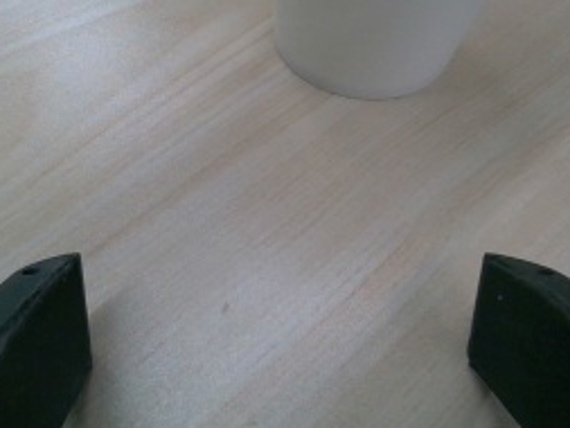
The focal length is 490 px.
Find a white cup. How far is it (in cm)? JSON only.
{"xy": [370, 32], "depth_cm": 12.5}
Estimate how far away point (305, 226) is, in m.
0.121
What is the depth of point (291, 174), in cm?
12.9
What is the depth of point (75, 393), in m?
0.085
